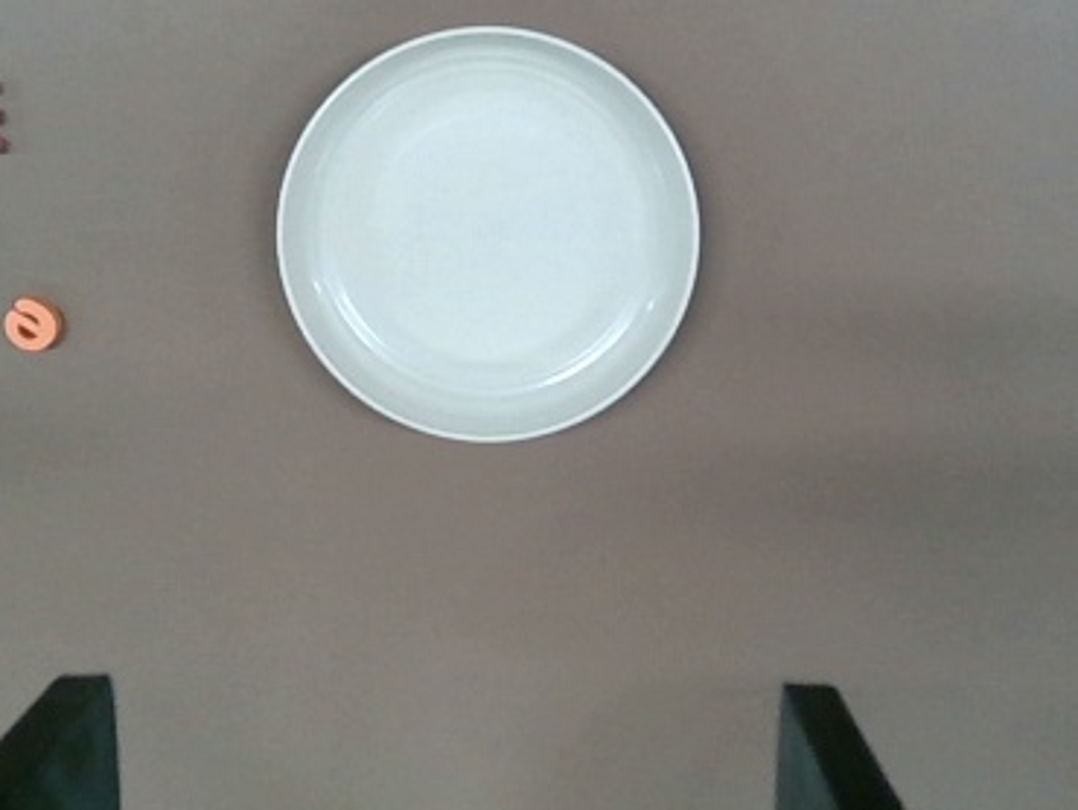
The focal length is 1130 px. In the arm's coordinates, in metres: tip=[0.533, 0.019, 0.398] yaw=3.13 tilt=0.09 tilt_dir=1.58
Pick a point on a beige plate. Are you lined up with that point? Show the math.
Beige plate: pixel (490, 234)
Spot straight below the gripper: (499, 252)
Error right in the image ≈ -0.004 m
Error up in the image ≈ 0.008 m
Image right, in the arm's axes = (cos(yaw), sin(yaw)) = (cos(3.13), sin(3.13)) = (-1.000, 0.012)
Image up, in the arm's axes = (-sin(yaw), cos(yaw)) = (-0.012, -1.000)
Move = error right * image right + error up * image up = -0.004 * (-1.000, 0.012) + 0.008 * (-0.012, -1.000) = (0.004, -0.008) m
Goal = tip + move = (0.533, 0.019) + (0.004, -0.008) = (0.537, 0.011) m
Length of the move = sqrt(0.004^2 + (-0.008)^2) = 0.009 m
Lined up (within 0.02 m)? 0.009 < 0.02, so yes
